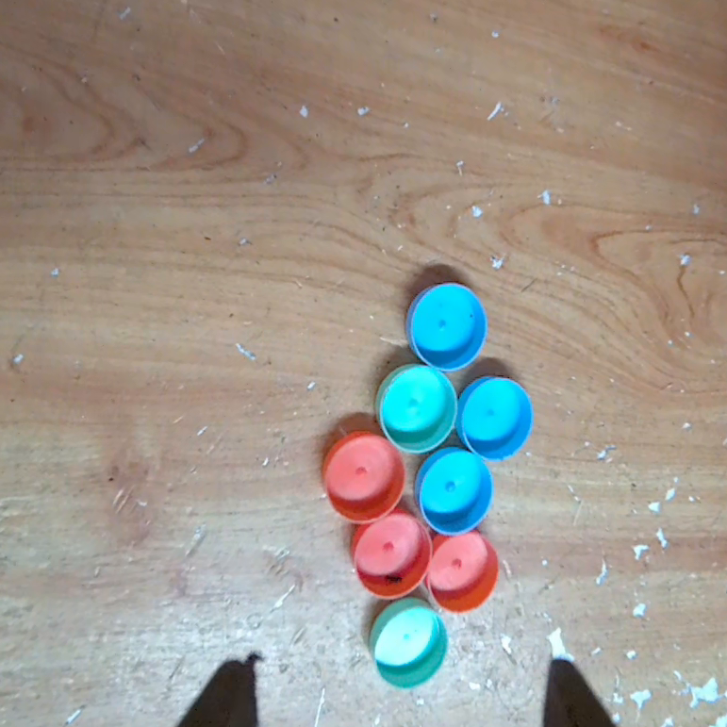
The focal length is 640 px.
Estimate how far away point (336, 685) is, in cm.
21.2
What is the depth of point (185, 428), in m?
0.190
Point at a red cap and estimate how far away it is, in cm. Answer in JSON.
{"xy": [392, 549], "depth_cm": 21.2}
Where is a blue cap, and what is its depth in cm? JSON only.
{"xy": [492, 404], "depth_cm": 21.8}
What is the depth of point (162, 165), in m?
0.181
